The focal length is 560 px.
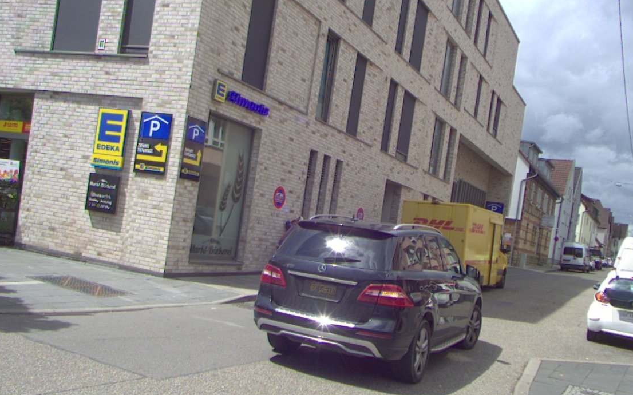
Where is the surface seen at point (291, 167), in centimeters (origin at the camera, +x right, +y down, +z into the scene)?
(-69, -78, 1524)

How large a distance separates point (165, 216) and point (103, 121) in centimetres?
257

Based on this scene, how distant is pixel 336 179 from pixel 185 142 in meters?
6.92

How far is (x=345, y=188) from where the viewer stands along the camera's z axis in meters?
18.0

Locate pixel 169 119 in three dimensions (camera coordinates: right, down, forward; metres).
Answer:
(-3.06, -1.55, 11.84)

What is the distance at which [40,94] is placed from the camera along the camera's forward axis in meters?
13.3

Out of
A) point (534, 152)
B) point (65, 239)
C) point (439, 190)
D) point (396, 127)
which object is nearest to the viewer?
point (65, 239)

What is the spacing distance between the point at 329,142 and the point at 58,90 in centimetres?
741

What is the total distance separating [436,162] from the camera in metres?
26.0

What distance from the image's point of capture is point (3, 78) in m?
13.6

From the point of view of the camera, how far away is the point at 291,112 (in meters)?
15.0

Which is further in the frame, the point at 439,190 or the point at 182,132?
the point at 439,190

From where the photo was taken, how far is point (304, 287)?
605 cm

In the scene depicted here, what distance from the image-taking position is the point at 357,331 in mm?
5622

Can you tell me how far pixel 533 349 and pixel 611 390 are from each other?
2.64 m

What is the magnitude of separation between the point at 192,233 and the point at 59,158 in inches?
144

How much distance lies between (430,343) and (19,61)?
38.9 ft

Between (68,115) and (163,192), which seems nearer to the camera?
(163,192)

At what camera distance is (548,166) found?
5397 cm

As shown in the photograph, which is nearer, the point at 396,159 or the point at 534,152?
the point at 396,159

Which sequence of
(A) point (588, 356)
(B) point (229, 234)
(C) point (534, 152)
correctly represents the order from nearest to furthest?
(A) point (588, 356) → (B) point (229, 234) → (C) point (534, 152)

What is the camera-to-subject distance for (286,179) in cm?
1510

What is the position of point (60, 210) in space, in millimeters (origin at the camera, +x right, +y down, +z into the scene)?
(-5808, 276, 12791)
